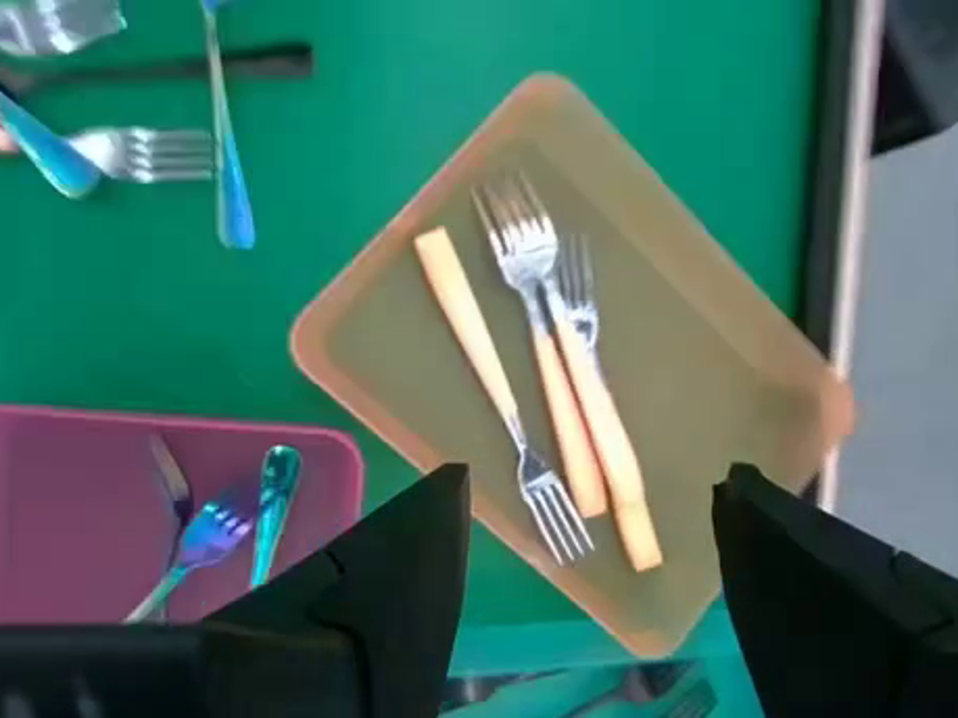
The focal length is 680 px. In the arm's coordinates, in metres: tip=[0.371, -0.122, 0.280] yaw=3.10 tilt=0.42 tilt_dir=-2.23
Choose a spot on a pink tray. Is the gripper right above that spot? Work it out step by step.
Pink tray: pixel (26, 535)
Going straight down, the gripper lands at: (422, 404)
Gap right in the picture ~ -0.198 m
Gap up in the picture ~ -0.063 m
Picture right, in the arm's axes = (cos(yaw), sin(yaw)) = (cos(3.10), sin(3.10)) = (-0.999, 0.042)
Picture up, in the arm's axes = (-sin(yaw), cos(yaw)) = (-0.042, -0.999)
Move = gap right * picture right + gap up * picture up = -0.198 * (-0.999, 0.042) + (-0.063) * (-0.042, -0.999) = (0.200, 0.055) m
New position = tip + move = (0.371, -0.122) + (0.200, 0.055) = (0.571, -0.067) m
Length of the move = sqrt(0.200**2 + 0.055**2) = 0.207 m
Lined up (within 0.02 m)? 0.207 >= 0.02, so no
